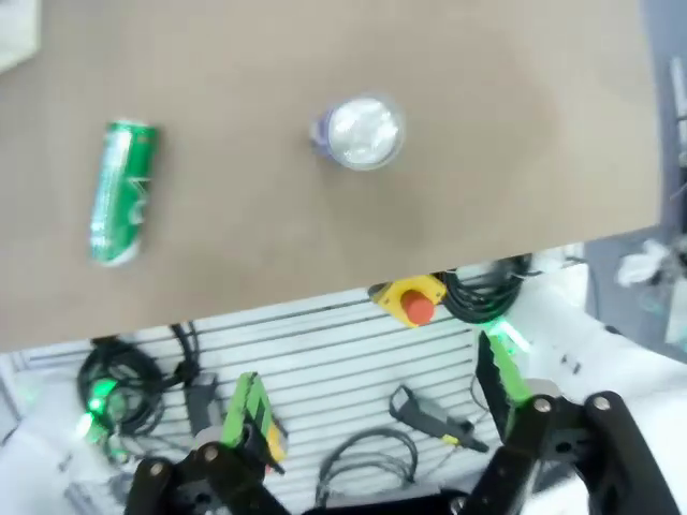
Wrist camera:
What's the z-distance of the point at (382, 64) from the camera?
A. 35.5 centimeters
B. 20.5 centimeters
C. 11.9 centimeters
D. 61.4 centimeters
A
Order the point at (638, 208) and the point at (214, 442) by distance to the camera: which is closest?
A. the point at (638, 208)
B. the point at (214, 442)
B
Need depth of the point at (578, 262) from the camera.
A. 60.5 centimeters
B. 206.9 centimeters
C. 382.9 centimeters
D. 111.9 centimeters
A
